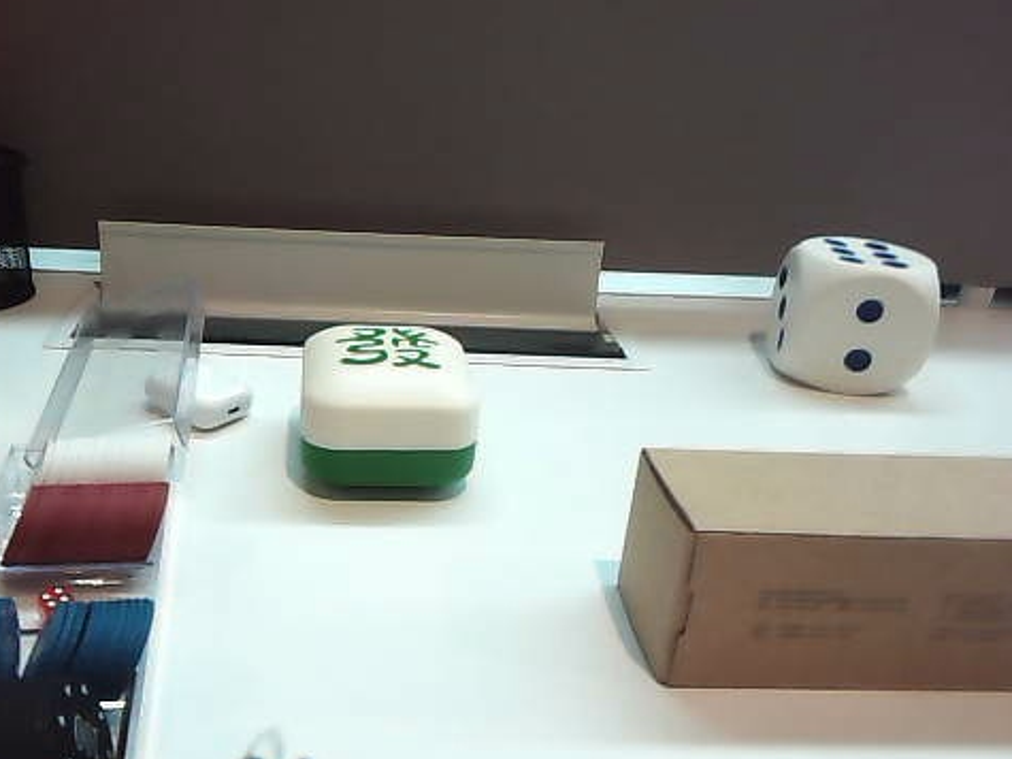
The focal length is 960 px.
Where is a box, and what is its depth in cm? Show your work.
Pixel: (778, 568)
Edges: (823, 687), (827, 455)
Apparent size = √((827 - 823)² + (687 - 455)²) = 232 px
Real size ≈ 9.0 cm
Depth = focal length · real size / apparent size = 960 · 9.0 / 232 = 37.2 cm
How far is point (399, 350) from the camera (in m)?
0.48
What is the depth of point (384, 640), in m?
0.38
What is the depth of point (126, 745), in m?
0.30
